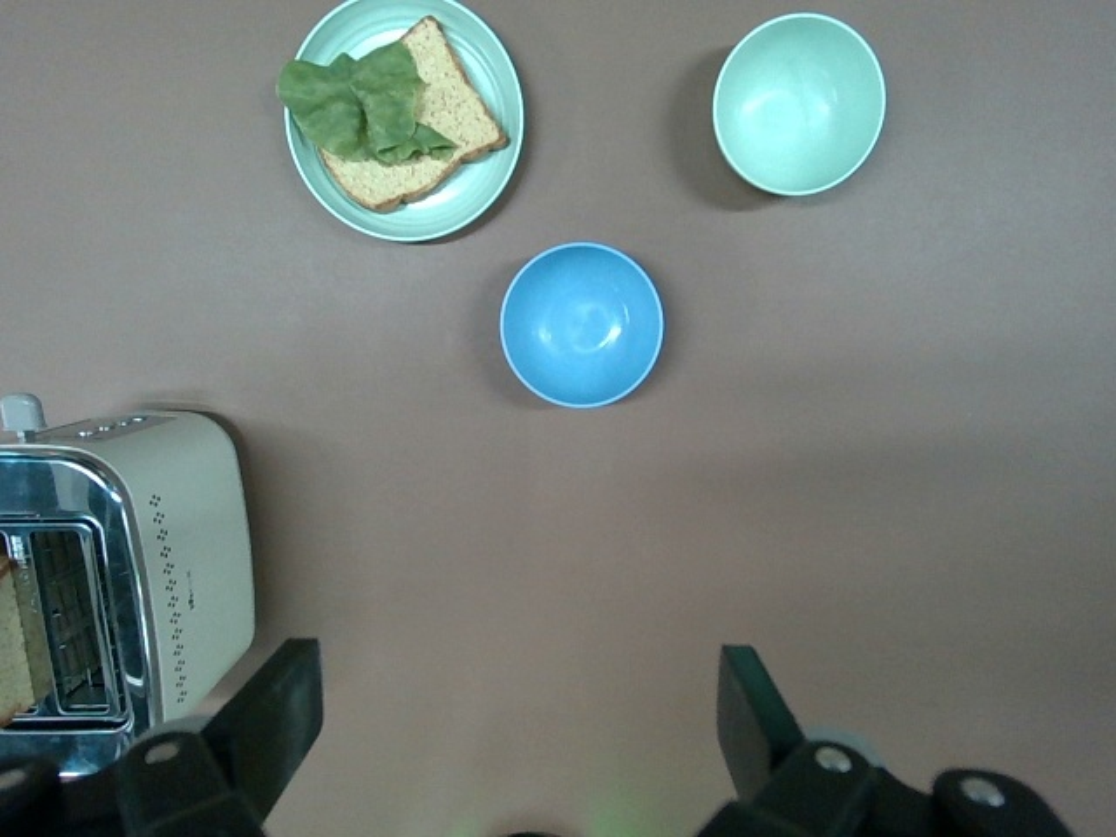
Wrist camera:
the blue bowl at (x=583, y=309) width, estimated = 13.5 cm
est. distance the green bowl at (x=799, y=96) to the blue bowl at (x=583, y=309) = 25.5 cm
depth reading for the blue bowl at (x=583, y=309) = 59.1 cm
